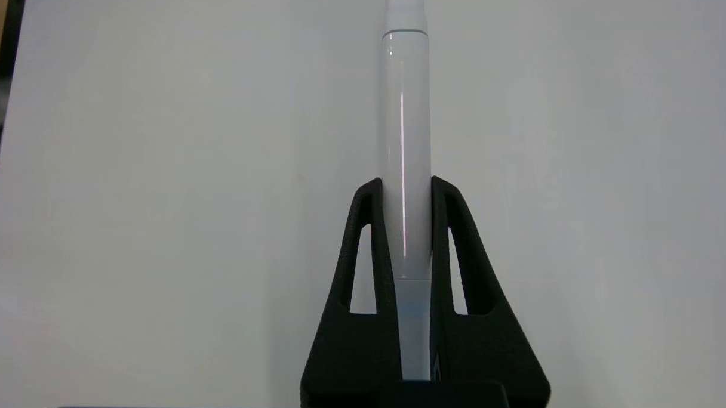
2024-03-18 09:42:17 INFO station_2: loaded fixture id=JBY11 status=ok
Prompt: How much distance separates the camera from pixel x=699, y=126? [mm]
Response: 194 mm

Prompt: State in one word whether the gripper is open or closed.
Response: Closed

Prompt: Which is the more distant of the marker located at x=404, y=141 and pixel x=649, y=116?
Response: pixel x=649, y=116

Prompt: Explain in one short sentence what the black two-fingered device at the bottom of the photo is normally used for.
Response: It is used to grasp and hold objects.

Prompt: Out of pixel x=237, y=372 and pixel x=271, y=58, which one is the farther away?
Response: pixel x=271, y=58

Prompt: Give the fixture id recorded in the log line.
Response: JBY11

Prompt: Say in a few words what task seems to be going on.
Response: Gripping a white pen-like object

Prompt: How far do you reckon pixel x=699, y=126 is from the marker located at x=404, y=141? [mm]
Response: 169 mm

